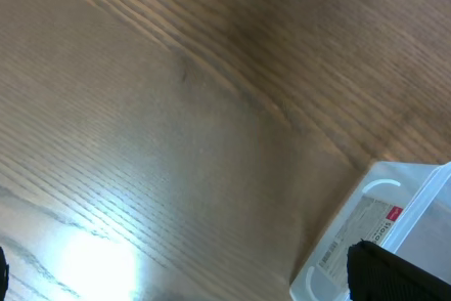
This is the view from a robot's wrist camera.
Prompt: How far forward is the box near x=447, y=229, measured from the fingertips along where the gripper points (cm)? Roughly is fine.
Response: Looks like 20 centimeters.

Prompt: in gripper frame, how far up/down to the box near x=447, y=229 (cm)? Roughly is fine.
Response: Shift 16 centimeters down.

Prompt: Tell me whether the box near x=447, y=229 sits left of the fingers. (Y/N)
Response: N.

